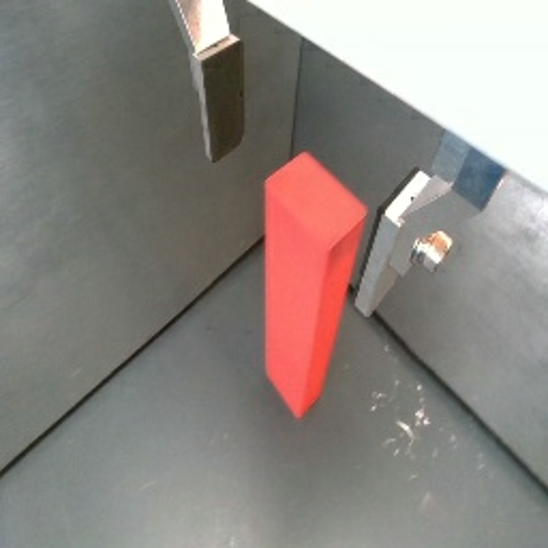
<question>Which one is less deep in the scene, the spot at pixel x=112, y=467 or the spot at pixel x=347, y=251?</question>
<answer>The spot at pixel x=347, y=251.</answer>
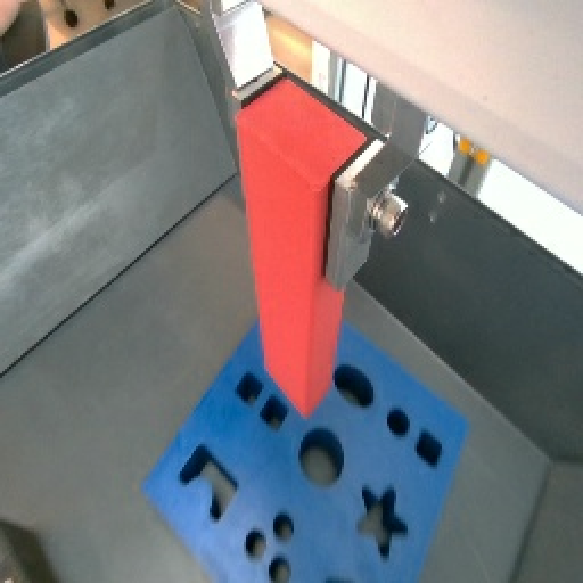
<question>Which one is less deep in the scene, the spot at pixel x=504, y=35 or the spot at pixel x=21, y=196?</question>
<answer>The spot at pixel x=504, y=35.</answer>
